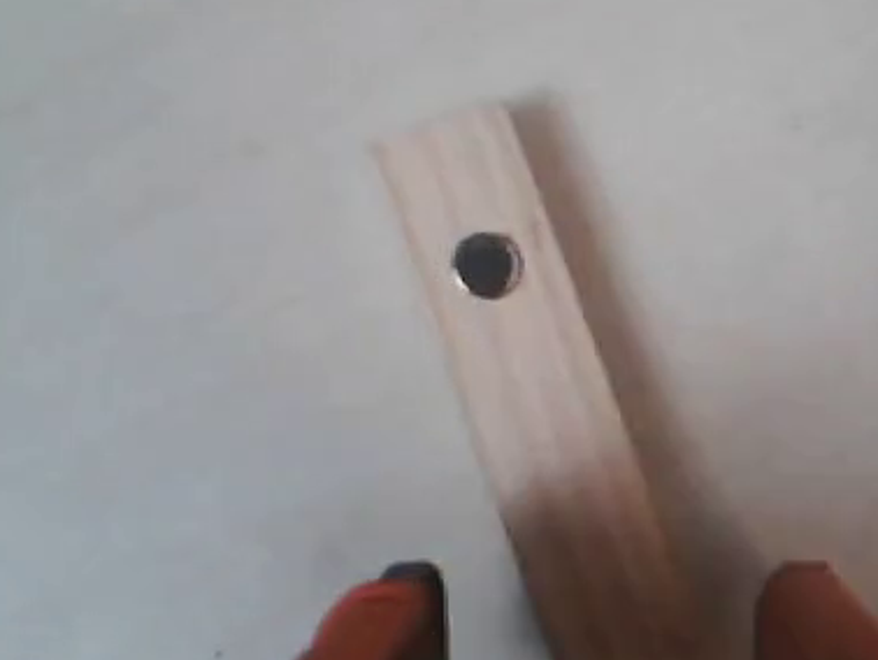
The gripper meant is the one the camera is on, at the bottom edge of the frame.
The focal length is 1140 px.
[request] Give me the fingertip distance to the holed stick at [558, 510].
[reply] 1.8 centimetres.
